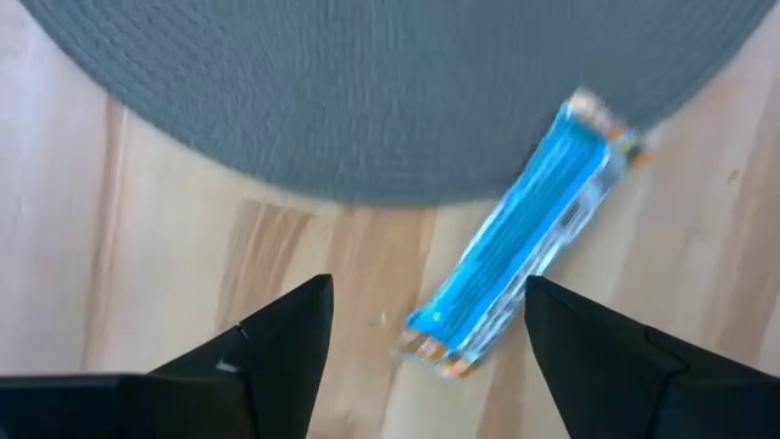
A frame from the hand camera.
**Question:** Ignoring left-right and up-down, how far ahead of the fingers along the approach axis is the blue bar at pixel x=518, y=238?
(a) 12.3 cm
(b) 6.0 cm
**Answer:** b

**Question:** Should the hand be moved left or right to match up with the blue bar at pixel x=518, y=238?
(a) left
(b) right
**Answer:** b

